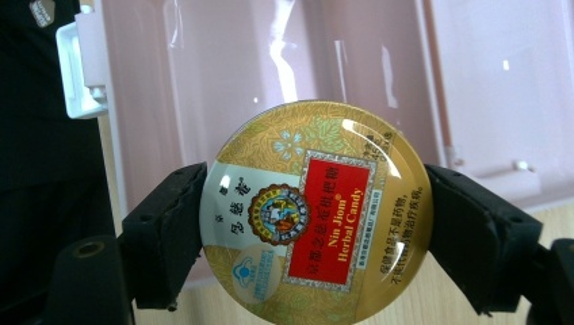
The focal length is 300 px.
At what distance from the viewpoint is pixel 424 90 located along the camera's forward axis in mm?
155

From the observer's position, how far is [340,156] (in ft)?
0.27

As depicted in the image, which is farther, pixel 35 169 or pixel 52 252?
pixel 52 252

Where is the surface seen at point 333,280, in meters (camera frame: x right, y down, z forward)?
(0.014, 0.034, 0.085)

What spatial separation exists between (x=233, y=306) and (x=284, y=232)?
0.669 ft

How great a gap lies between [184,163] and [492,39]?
0.825 ft

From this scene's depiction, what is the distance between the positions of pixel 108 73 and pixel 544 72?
27.8cm

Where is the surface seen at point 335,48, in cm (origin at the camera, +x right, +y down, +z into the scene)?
(4.5, -10.7, 27.4)

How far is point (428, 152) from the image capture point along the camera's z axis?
157 mm

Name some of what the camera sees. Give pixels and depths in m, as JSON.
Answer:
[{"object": "white latch", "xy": [73, 69], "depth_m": 0.143}, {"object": "round gold candy tin", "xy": [318, 211], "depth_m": 0.083}]

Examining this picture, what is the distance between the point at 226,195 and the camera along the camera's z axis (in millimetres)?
83

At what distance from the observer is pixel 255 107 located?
263mm

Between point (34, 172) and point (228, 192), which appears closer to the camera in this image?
point (228, 192)

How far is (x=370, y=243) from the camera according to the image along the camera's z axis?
8.4 cm

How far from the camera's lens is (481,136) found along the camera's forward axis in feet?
0.65

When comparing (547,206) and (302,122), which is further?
(547,206)

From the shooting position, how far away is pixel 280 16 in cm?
27.0

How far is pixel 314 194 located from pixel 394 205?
2.3 cm
